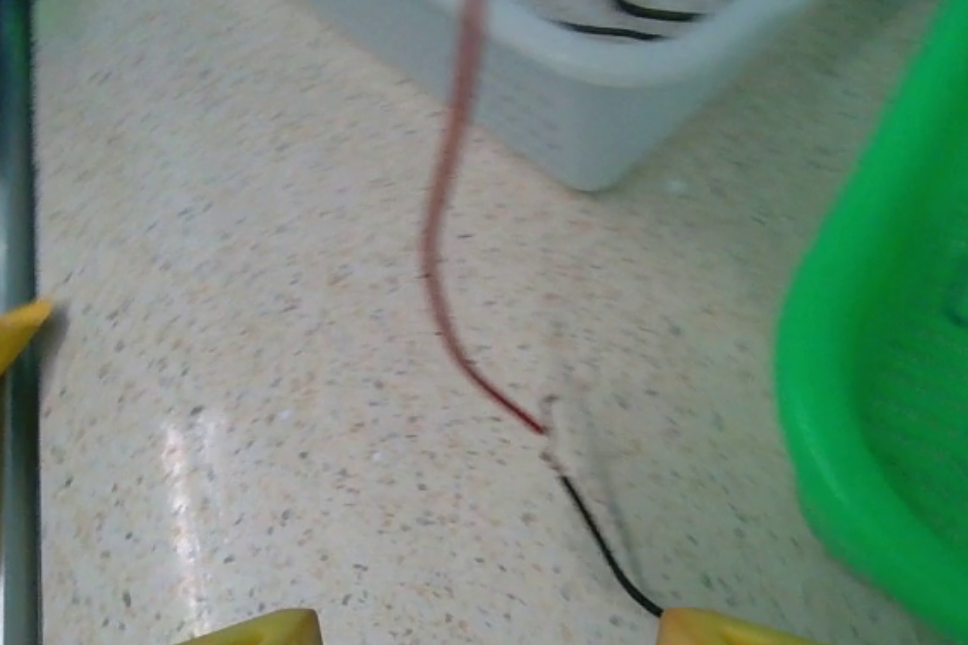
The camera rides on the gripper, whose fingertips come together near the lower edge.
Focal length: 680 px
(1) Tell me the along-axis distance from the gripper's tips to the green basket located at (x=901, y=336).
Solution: Close to 0.173 meters.
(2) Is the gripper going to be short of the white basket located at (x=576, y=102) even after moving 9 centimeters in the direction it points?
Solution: Yes.
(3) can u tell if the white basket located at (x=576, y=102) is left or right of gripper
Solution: For the white basket located at (x=576, y=102), it's right.
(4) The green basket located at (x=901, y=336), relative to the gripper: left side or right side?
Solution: Should be right.
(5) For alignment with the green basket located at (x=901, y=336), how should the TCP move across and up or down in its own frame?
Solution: The gripper should go 0.160 meters right and 0.021 meters down.
